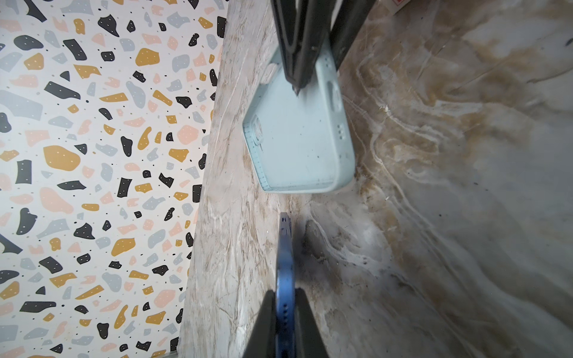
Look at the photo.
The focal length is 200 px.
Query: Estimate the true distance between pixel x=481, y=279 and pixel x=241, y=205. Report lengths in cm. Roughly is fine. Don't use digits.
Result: Thirty centimetres
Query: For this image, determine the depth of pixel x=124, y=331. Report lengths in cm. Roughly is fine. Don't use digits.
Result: Sixty-one centimetres
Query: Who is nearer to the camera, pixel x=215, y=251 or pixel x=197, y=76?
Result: Pixel x=215, y=251
